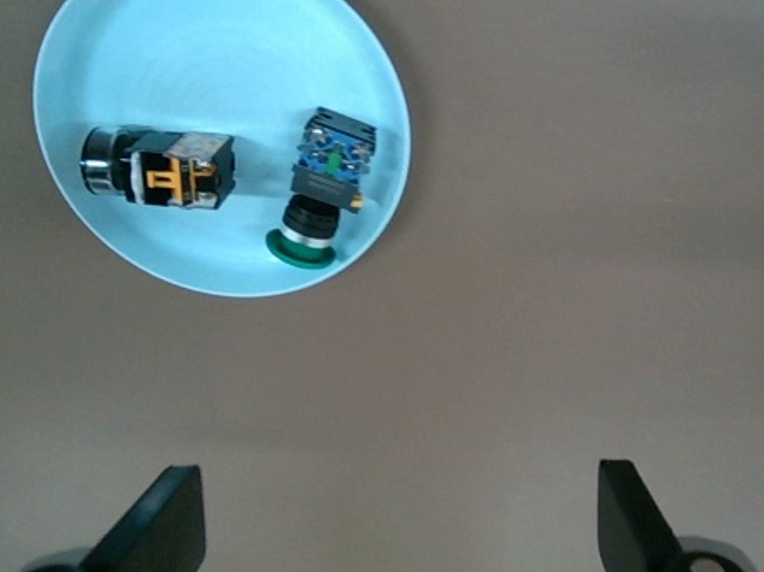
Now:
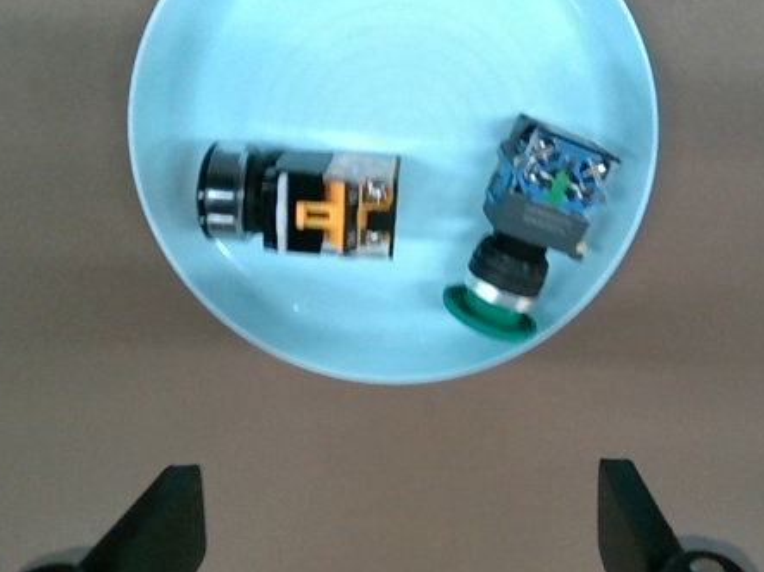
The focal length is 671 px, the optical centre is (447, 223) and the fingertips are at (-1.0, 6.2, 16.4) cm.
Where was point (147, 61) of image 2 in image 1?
[43, 72]
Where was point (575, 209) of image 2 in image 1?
[346, 177]
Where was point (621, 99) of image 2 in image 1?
[391, 98]
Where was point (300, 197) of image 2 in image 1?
[149, 168]
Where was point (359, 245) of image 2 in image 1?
[194, 200]
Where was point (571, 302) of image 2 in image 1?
[364, 240]
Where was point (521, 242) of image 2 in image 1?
[313, 199]
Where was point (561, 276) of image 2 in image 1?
[356, 221]
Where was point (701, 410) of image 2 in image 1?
[485, 321]
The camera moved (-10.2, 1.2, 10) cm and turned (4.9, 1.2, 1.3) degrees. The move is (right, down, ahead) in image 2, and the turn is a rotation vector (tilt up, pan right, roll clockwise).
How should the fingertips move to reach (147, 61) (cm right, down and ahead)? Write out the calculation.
Same point in image 1: (43, 72)
Lens distortion: small
Corrected for the turn = (43, 72) rotated by (-4.9, -1.2, -1.3) degrees = (27, 139)
Shift in x = 27 - 147 = -120 px
Pixels from centre = 27 - 447 = -420 px
Depth = (focal length × move right - pixels from centre × move ahead) / shift = (671 × (-10.2) - (-420) × 10) / (-120) = (-6844.2 - (-4200)) / (-120) = -2644.2 / (-120) = 22.0 cm
Right of the camera = (x - centre x) × depth / focal length = (147 - 447) × 22.0 / 671 = -9.8 cm
Down from the camera = (y - centre y) × depth / focal length = (61 - 223) × 22.0 / 671 = -5.3 cm
Offset = (right, down, depth) - fingertips = (-9.8, -5.3, 22.0) - (-1.0, 6.2, 16.4) = (-8.8, -11.5, 5.6) cm
Between the fingers? no
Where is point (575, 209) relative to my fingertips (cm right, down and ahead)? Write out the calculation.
Same point in image 1: (346, 177)
Lens distortion: small
Corrected for the turn = (346, 177) rotated by (-4.9, -1.2, -1.3) degrees = (331, 237)
Shift in x = 331 - 575 = -244 px
Pixels from centre = 331 - 447 = -116 px
Depth = (focal length × move right - pixels from centre × move ahead) / shift = (671 × (-10.2) - (-116) × 10) / (-244) = (-6844.2 - (-1160)) / (-244) = -5684.2 / (-244) = 23.3 cm
Right of the camera = (x - centre x) × depth / focal length = (575 - 447) × 23.3 / 671 = 4.4 cm
Down from the camera = (y - centre y) × depth / focal length = (209 - 223) × 23.3 / 671 = -0.5 cm
Offset = (right, down, depth) - fingertips = (4.4, -0.5, 23.3) - (-1.0, 6.2, 16.4) = (5.4, -6.7, 6.9) cm
Between the fingers? no
